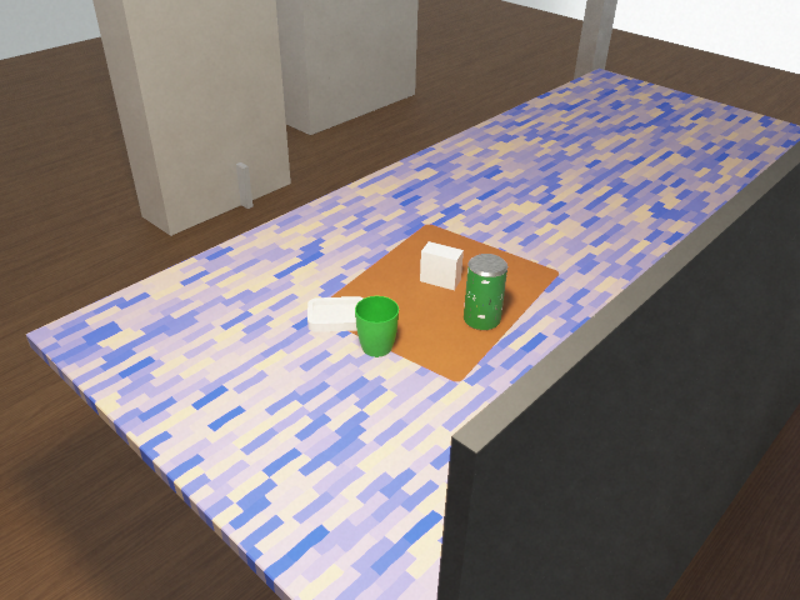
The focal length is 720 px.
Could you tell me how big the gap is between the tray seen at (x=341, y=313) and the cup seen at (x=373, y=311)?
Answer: 23 mm
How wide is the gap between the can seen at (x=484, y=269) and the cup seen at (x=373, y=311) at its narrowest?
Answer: 130 mm
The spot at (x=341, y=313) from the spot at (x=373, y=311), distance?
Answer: 86 mm
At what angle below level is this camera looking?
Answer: 37 degrees
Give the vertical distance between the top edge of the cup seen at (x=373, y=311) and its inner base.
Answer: 77 mm
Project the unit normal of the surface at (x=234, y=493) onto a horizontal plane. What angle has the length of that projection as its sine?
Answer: 0 degrees
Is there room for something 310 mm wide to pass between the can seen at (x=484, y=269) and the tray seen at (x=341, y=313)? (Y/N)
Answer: N
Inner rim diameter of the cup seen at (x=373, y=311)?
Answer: 68 mm
